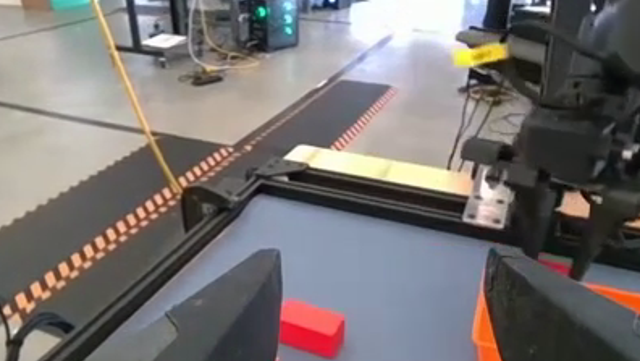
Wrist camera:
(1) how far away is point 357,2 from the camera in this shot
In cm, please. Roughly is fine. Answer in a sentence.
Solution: The z-distance from the camera to point 357,2 is 547 centimeters.
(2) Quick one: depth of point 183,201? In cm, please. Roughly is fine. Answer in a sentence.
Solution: The distance from the camera to point 183,201 is 70 centimeters.
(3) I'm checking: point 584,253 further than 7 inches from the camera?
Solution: Yes
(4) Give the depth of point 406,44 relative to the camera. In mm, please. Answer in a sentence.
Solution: The z-distance from the camera to point 406,44 is 4867 millimeters.
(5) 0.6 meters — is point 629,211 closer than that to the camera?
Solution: Yes
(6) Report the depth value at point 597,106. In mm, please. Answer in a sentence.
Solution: The estimated depth of point 597,106 from the camera is 372 millimeters.
